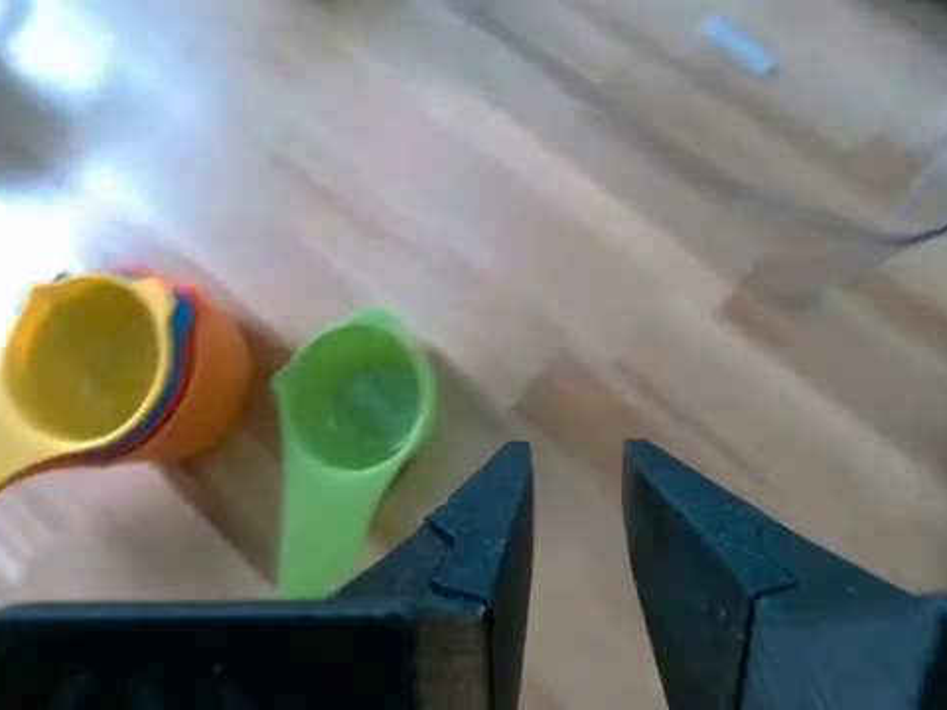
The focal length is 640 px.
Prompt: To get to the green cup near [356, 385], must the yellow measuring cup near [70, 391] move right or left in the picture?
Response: right

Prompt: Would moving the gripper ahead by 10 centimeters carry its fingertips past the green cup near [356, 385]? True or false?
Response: false

